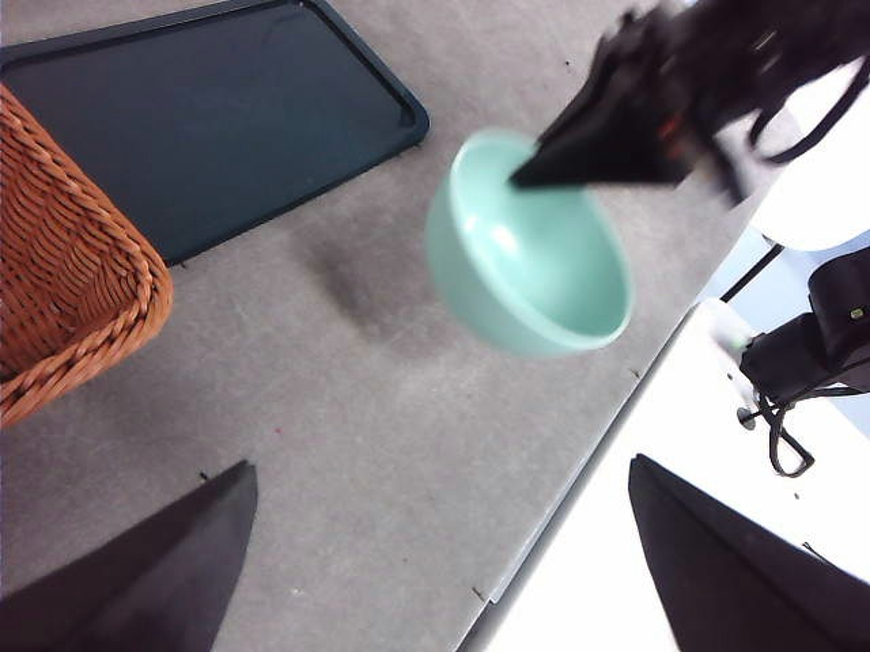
Ignoring sideways offset, the teal bowl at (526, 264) is ahead of the fingertips along the gripper's axis by 272 mm.
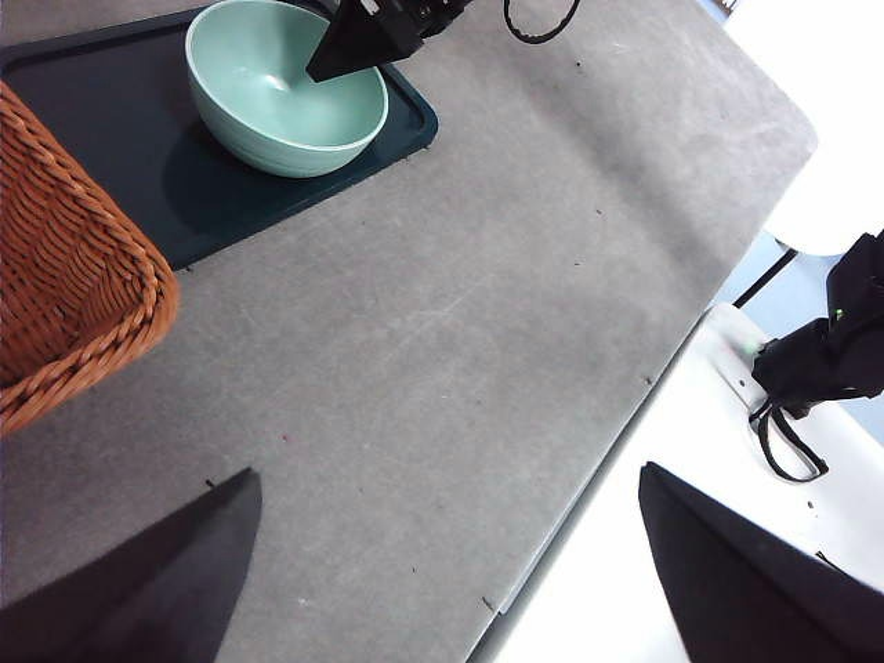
Ignoring sideways offset, the teal bowl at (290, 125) is ahead of the fingertips along the gripper's axis by 351 mm.
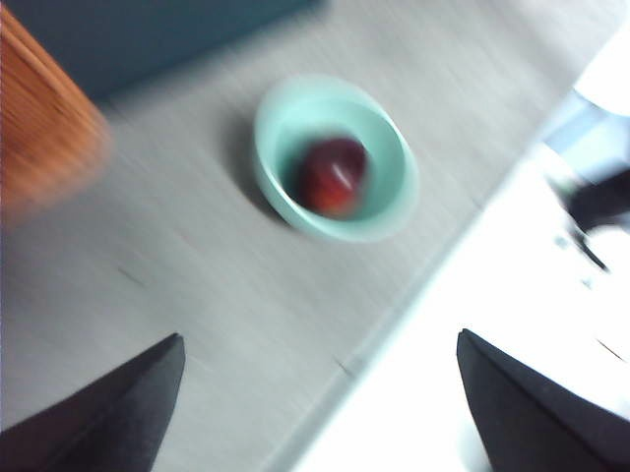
Ignoring sideways offset, the wicker basket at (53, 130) is ahead of the fingertips along the gripper's axis by 144 mm.
